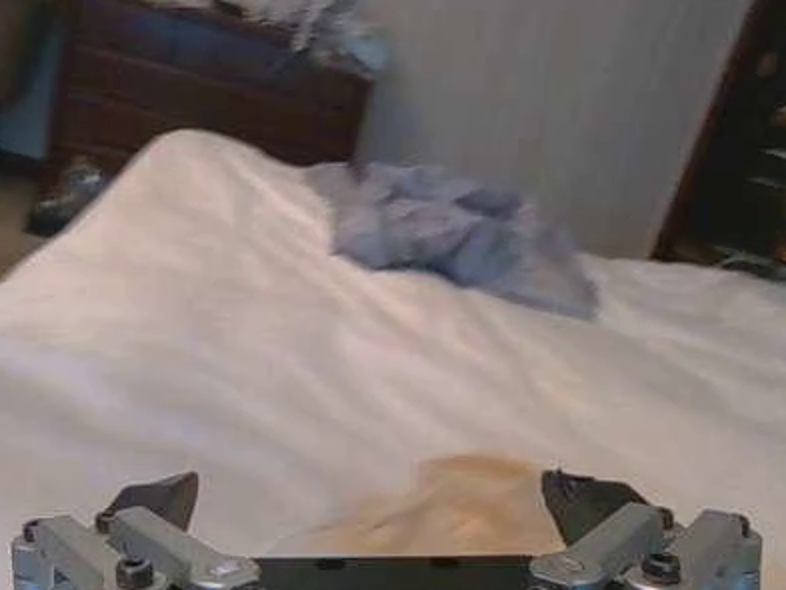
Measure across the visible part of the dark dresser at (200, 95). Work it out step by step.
True span ≈ 113.6 cm
Edge pixels: (59, 78), (363, 116)
Span in the image = √((363 − 59)² + (116 − 78)²) = 306 px
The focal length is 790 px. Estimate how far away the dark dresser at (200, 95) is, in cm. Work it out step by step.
Depth = focal length × true span / span in the image = 790 × 113.6 / 306 = 293.3 cm
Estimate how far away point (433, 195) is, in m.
1.213
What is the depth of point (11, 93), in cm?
313.2
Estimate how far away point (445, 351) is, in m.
0.770
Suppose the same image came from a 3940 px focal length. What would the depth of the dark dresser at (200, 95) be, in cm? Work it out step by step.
Depth = focal length × true span / span in the image = 3940 × 113.6 / 306 = 1462.7 cm
